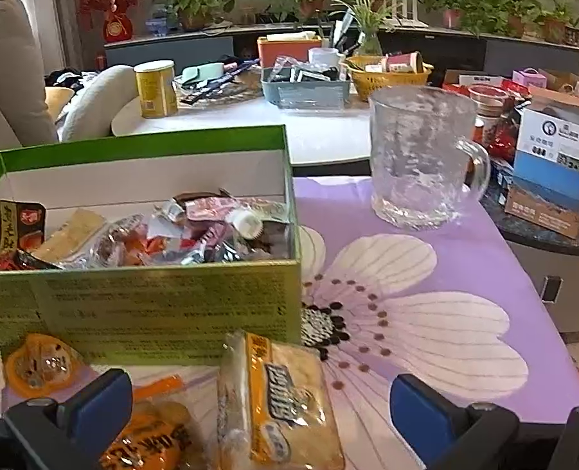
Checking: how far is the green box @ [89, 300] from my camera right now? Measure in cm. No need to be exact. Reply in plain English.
The green box @ [89, 300] appears at a camera distance of 23 cm.
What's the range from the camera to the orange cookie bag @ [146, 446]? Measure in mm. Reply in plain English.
From where the picture was taken, the orange cookie bag @ [146, 446] is about 181 mm away.
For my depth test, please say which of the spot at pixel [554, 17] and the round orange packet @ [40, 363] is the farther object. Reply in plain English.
Of the spot at pixel [554, 17] and the round orange packet @ [40, 363], the one farther from the camera is the spot at pixel [554, 17].
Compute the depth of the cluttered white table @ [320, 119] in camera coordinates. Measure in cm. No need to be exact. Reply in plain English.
The distance between the lens and the cluttered white table @ [320, 119] is 91 cm.
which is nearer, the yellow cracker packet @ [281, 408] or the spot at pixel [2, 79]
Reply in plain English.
Comparing the yellow cracker packet @ [281, 408] and the spot at pixel [2, 79], the smaller distance from the camera belongs to the yellow cracker packet @ [281, 408].
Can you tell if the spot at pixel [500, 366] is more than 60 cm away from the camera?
no
